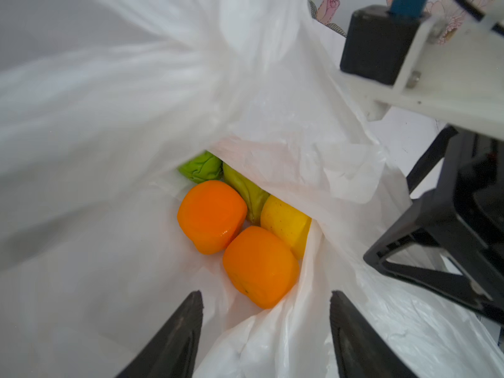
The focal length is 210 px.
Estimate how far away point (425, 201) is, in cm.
9.8
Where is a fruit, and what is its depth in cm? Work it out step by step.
Pixel: (260, 263)
Opposite edges: (233, 239), (287, 291)
Size in the image = √((287 - 233)² + (291 - 239)²) = 75 px
Actual size ≈ 6.7 cm
Distance = focal length × actual size / size in the image = 210 × 6.7 / 75 = 18.8 cm
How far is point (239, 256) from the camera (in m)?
0.195
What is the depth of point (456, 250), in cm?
8.6
